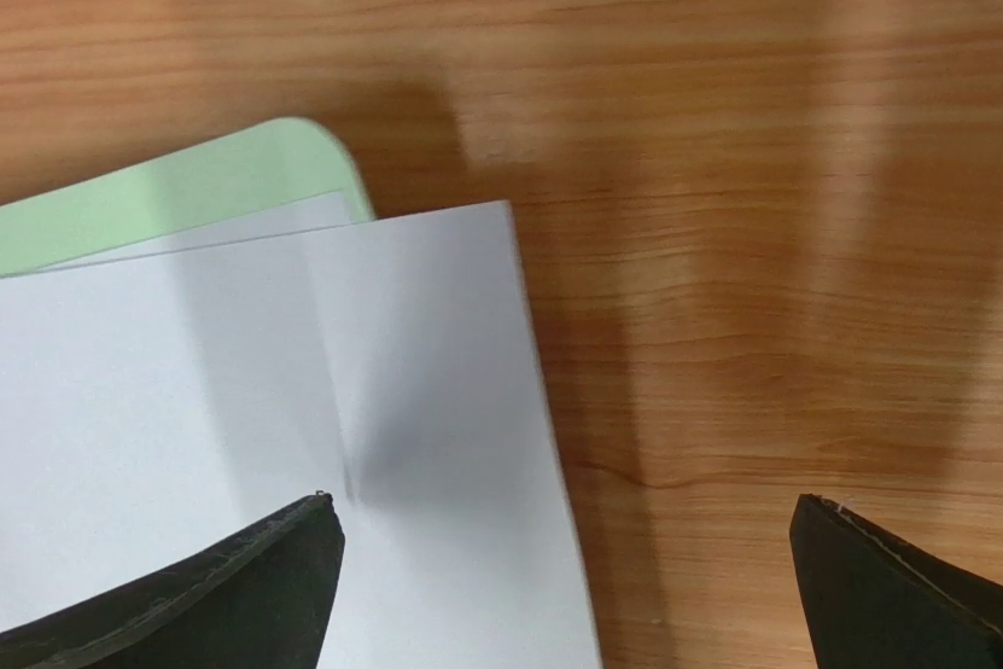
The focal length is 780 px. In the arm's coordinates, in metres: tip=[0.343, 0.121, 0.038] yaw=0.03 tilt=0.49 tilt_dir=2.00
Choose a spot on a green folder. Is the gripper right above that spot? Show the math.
Green folder: pixel (278, 163)
Spot straight below the gripper: (585, 458)
Offset right in the picture ≈ -0.061 m
Offset up in the picture ≈ 0.062 m
Picture right, in the arm's axes = (cos(yaw), sin(yaw)) = (cos(0.03), sin(0.03)) = (1.000, 0.030)
Picture up, in the arm's axes = (-sin(yaw), cos(yaw)) = (-0.030, 1.000)
Move = offset right × picture right + offset up × picture up = -0.061 × (1.000, 0.030) + 0.062 × (-0.030, 1.000) = (-0.063, 0.060) m
Goal = tip + move = (0.343, 0.121) + (-0.063, 0.060) = (0.280, 0.181) m
Distance to move = √((-0.063)² + 0.060²) = 0.087 m
Lined up (within 0.02 m)? 0.087 ≥ 0.02, so no
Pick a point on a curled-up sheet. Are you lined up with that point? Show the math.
Curled-up sheet: pixel (69, 417)
Spot straight below the gripper: (585, 458)
Offset right in the picture ≈ -0.132 m
Offset up in the picture ≈ 0.000 m
Picture right, in the arm's axes = (cos(yaw), sin(yaw)) = (cos(0.03), sin(0.03)) = (1.000, 0.030)
Picture up, in the arm's axes = (-sin(yaw), cos(yaw)) = (-0.030, 1.000)
Move = offset right × picture right + offset up × picture up = -0.132 × (1.000, 0.030) + 0.000 × (-0.030, 1.000) = (-0.132, -0.004) m
Goal = tip + move = (0.343, 0.121) + (-0.132, -0.004) = (0.211, 0.117) m
Distance to move = √((-0.132)² + (-0.004)²) = 0.132 m
Lined up (within 0.02 m)? 0.132 ≥ 0.02, so no
